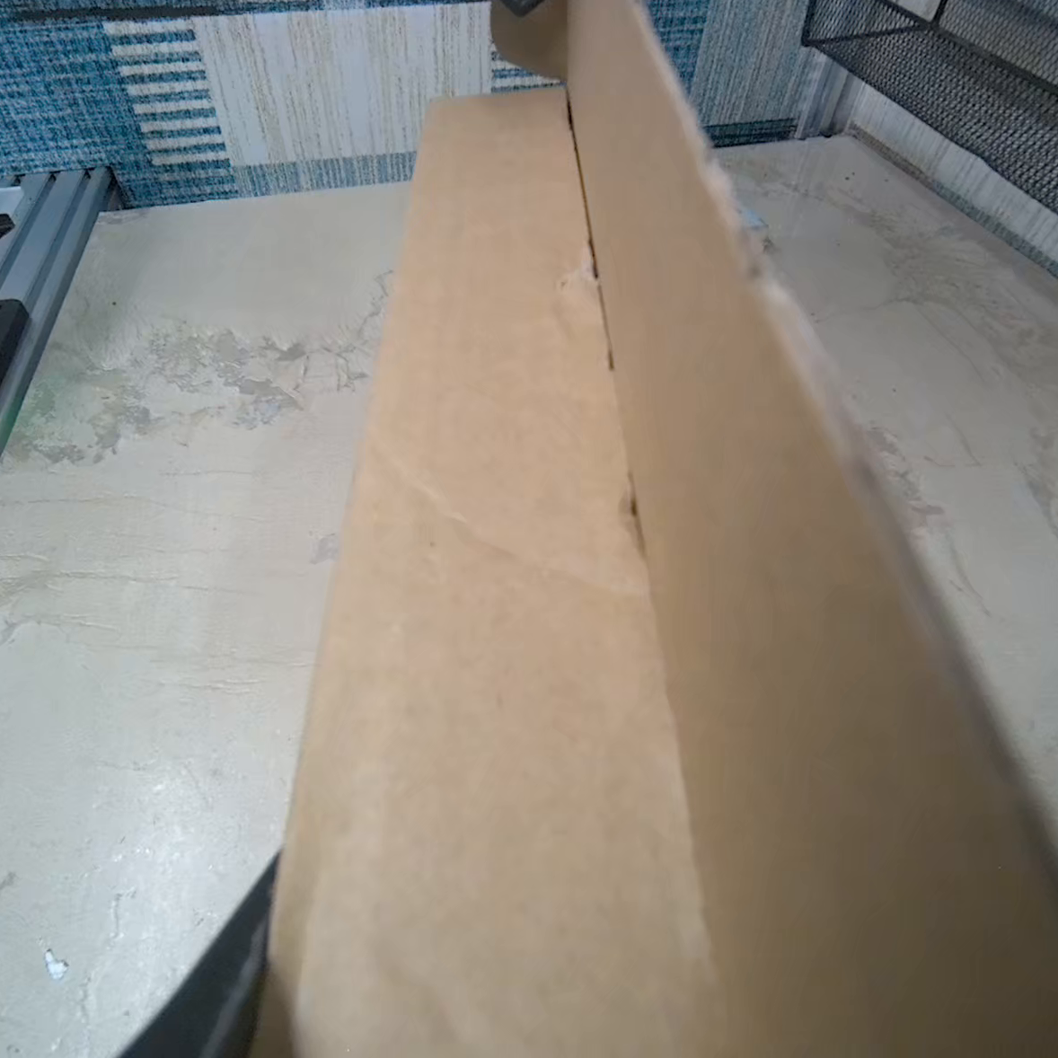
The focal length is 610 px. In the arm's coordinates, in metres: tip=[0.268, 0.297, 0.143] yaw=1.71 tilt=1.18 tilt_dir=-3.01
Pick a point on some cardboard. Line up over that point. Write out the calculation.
Cardboard: pixel (491, 634)
Where the gripper would land: (478, 858)
Error right in the picture ≈ 0.002 m
Error up in the picture ≈ 0.020 m
Picture right, in the arm's axes = (cos(yaw), sin(yaw)) = (cos(1.71), sin(1.71)) = (-0.139, 0.990)
Picture up, in the arm's axes = (-sin(yaw), cos(yaw)) = (-0.990, -0.139)
Move = error right × picture right + error up × picture up = 0.002 × (-0.139, 0.990) + 0.020 × (-0.990, -0.139) = (-0.020, -0.001) m
Target = tip + move = (0.268, 0.297) + (-0.020, -0.001) = (0.248, 0.296) m
Length of the move = √((-0.020)² + (-0.001)²) = 0.02002 m
Lined up already (within 0.02 m)? 0.02002 ≥ 0.02, so no
